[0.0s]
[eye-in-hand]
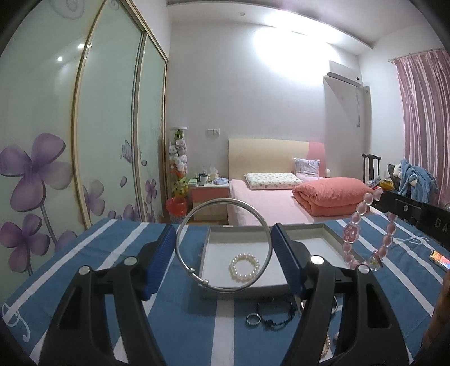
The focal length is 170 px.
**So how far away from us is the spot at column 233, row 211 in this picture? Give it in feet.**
5.2

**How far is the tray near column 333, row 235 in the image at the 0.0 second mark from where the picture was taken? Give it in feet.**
1.2

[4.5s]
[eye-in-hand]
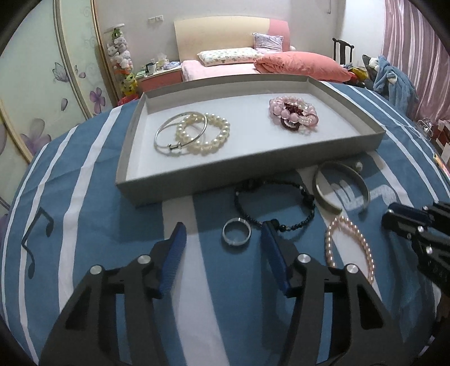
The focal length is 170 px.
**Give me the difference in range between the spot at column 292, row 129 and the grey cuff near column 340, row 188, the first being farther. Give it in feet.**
0.2

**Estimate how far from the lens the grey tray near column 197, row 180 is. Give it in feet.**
0.4

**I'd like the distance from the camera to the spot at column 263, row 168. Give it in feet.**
0.5

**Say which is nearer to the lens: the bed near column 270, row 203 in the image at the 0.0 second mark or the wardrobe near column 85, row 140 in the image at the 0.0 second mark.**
wardrobe

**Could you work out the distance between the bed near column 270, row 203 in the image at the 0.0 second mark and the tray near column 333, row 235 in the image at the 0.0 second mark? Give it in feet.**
3.9

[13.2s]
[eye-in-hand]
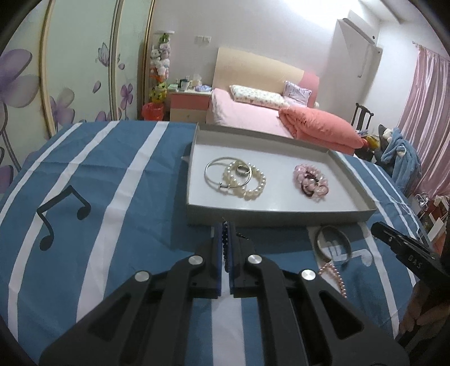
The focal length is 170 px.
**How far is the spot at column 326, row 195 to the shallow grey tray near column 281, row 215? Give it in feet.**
0.5

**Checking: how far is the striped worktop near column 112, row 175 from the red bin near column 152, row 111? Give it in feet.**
5.7

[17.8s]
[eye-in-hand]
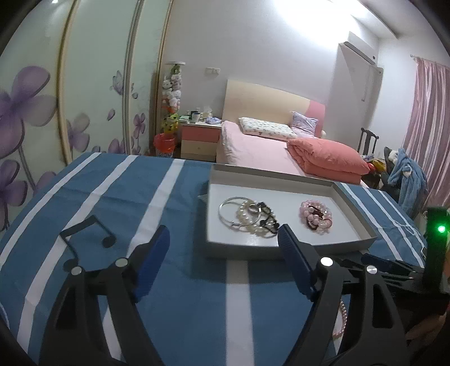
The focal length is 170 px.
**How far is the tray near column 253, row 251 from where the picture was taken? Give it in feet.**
0.7

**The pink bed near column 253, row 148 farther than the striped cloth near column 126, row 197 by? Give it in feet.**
3.9

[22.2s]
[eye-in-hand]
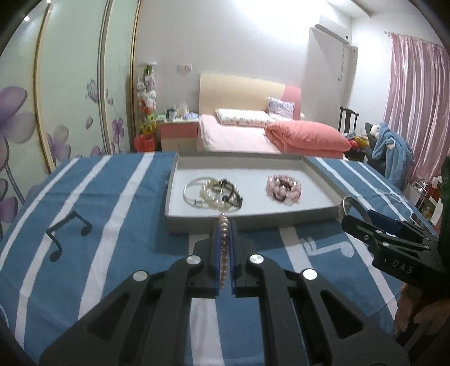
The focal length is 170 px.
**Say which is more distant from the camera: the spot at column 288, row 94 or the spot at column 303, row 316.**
spot at column 288, row 94

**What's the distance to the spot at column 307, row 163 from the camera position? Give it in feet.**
1.4

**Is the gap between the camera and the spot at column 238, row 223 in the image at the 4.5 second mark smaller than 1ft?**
Yep

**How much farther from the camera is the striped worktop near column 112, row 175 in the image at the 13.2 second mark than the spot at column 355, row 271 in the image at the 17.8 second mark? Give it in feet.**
0.5

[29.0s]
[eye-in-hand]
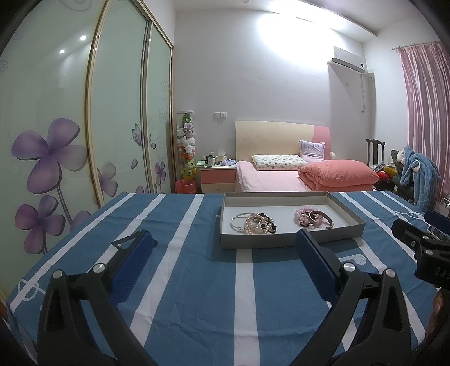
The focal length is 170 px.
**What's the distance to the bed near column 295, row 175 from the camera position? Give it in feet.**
5.9

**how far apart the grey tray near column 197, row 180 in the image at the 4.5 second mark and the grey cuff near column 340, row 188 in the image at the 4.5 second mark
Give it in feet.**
0.5

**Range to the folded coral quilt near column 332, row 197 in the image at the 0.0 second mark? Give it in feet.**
3.8

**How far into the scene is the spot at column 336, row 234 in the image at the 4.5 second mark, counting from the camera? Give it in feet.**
0.4

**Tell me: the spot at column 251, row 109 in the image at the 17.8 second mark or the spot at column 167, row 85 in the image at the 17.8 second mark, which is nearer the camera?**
spot at column 167, row 85 in the image at the 17.8 second mark

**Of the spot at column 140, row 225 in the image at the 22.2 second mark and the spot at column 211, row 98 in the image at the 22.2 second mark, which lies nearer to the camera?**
spot at column 140, row 225 in the image at the 22.2 second mark

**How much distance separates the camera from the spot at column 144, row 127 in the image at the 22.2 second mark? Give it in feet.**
6.2

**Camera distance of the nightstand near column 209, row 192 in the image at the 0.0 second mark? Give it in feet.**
6.8

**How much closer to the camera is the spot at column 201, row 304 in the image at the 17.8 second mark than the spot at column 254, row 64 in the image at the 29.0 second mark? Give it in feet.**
6.2

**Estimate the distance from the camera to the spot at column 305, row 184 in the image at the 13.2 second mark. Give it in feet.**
0.9

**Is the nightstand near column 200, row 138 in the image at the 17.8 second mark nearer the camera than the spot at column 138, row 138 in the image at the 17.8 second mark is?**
Nope

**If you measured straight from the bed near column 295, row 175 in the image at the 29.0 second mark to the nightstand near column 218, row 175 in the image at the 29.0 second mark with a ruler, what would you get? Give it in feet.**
3.1

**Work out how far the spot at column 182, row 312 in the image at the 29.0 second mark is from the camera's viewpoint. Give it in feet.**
0.6

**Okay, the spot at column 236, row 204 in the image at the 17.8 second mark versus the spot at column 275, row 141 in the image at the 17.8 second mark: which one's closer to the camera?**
spot at column 236, row 204 in the image at the 17.8 second mark

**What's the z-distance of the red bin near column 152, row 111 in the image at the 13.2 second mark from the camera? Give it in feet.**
5.4

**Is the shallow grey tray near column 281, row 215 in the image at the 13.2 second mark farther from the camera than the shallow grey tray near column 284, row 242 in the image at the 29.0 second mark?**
Nope

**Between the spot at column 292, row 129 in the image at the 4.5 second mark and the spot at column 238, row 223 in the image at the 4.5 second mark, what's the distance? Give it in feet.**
0.5

